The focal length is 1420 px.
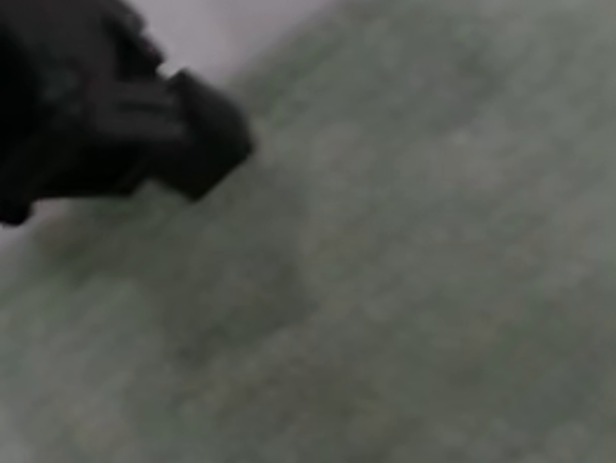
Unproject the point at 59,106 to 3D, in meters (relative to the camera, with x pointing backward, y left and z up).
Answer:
(-0.244, 0.043, 0.022)

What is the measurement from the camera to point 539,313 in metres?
0.30

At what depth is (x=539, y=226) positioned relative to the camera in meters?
0.31

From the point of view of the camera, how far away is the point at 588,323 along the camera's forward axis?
0.29 m

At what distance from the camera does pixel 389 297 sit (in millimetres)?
301

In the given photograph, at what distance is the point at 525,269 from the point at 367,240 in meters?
0.03

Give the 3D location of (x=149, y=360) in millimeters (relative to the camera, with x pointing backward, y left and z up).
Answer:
(-297, 33, -27)

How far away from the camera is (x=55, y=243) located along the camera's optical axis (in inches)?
12.55

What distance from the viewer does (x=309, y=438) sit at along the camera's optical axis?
28.4 cm

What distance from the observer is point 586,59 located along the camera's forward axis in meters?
0.34

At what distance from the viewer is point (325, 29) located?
13.59 inches

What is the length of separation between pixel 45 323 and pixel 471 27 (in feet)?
0.40

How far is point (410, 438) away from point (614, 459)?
0.04 metres

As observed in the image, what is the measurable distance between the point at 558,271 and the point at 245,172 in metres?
0.07

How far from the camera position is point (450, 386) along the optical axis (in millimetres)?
288

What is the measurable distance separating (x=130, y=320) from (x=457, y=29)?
0.350 feet

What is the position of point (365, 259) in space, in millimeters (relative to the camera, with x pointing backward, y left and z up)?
(-307, -12, -6)

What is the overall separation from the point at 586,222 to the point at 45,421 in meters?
0.12
